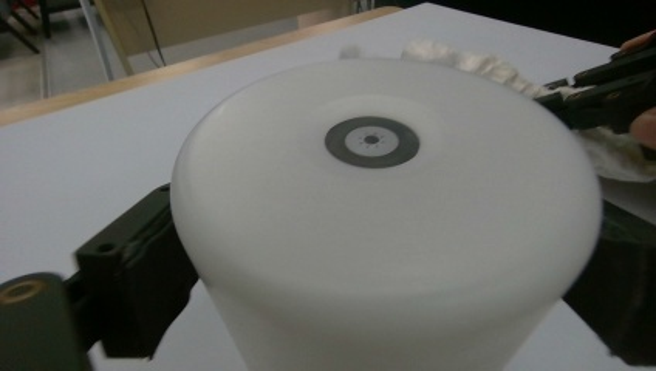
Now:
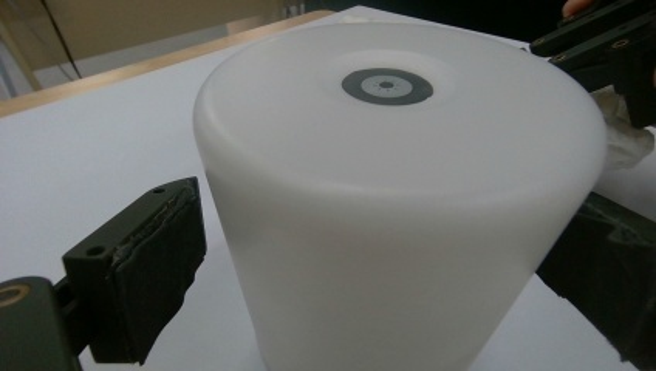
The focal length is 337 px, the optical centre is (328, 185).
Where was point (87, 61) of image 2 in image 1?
[171, 49]
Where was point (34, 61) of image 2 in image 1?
[129, 47]
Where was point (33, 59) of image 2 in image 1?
[128, 46]
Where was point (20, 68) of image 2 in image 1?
[118, 54]
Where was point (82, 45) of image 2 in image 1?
[168, 34]
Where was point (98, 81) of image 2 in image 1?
[177, 69]
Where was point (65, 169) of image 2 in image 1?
[145, 146]
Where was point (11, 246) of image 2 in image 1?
[100, 207]
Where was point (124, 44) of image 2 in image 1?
[203, 34]
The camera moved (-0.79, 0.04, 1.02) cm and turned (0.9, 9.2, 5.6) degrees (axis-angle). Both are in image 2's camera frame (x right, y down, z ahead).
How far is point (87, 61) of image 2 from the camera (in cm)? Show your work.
In image 1: (171, 49)
Lens distortion: small
Without the rotation = (171, 49) rotated by (-0.9, -9.2, -5.6) degrees = (86, 62)
Shift in x = 86 − 87 = -1 px, too small to triangulate
Estimated depth ≈ 133.2 cm
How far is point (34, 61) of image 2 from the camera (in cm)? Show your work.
In image 1: (129, 47)
Lens distortion: small
Without the rotation = (129, 47) rotated by (-0.9, -9.2, -5.6) degrees = (35, 62)
Shift in x = 35 − 34 = 1 px, too small to triangulate
Estimated depth ≈ 123.3 cm
